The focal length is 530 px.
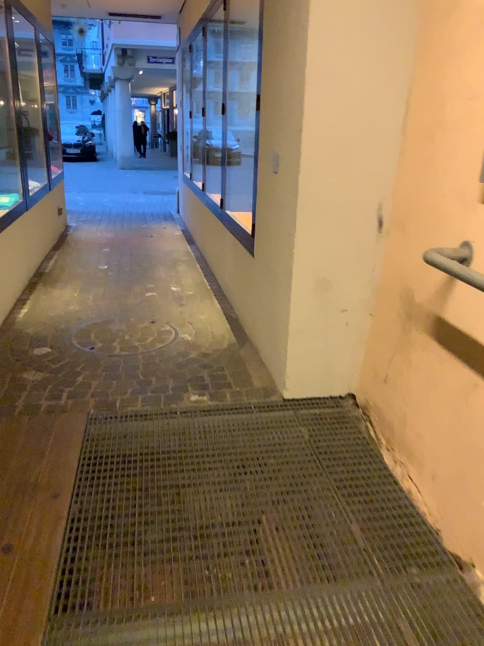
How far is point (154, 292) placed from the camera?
4.12m

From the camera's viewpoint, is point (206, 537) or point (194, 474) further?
point (194, 474)

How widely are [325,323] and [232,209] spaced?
7.01 ft

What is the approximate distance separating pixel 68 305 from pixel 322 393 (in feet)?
6.77

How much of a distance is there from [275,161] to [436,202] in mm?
847

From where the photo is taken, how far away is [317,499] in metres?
1.90

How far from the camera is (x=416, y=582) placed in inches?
61.9

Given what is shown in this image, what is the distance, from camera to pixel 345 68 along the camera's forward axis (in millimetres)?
2125

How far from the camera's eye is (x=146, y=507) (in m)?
1.83

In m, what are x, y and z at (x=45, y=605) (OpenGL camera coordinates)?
(-0.54, -0.80, -1.47)

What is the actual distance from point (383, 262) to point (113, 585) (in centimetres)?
166

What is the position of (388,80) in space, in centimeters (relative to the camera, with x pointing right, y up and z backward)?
(60, 95, -217)

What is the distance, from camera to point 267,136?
101 inches

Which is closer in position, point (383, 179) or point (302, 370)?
point (383, 179)

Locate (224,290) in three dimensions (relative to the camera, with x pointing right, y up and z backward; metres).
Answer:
(-0.13, 0.20, -4.17)

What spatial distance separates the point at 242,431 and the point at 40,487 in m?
0.85

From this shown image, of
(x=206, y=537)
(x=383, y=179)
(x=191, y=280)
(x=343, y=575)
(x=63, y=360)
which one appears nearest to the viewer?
(x=343, y=575)

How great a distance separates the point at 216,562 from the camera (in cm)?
162

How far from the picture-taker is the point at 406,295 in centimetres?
220

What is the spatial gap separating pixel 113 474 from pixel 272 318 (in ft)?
3.59

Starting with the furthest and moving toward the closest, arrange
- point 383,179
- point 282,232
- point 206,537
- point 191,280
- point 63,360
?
1. point 191,280
2. point 63,360
3. point 282,232
4. point 383,179
5. point 206,537

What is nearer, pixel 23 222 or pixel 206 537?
pixel 206 537

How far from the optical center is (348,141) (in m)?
2.25
